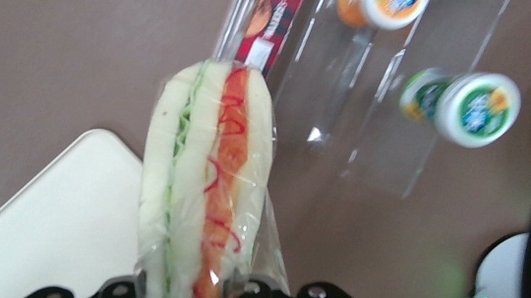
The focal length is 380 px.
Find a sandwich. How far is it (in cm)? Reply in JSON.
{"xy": [208, 149], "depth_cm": 14.7}
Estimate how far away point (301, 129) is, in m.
0.528
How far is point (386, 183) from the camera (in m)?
0.552
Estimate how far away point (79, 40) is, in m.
0.492
